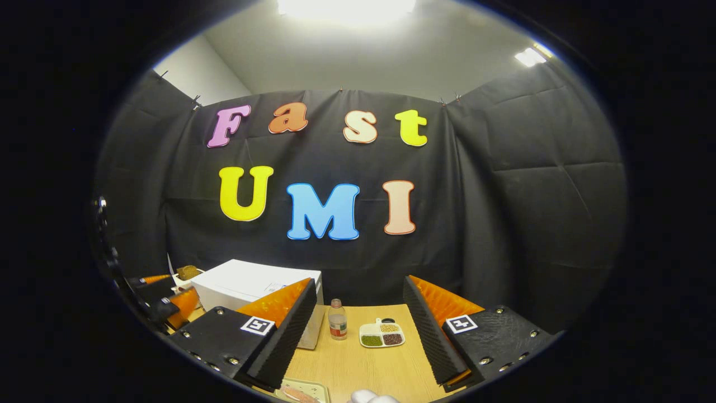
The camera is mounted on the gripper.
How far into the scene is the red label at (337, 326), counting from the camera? Approx. 43.0 cm.
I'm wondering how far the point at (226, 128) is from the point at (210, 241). Approx. 76.9 cm.
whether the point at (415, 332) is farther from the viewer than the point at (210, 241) No.
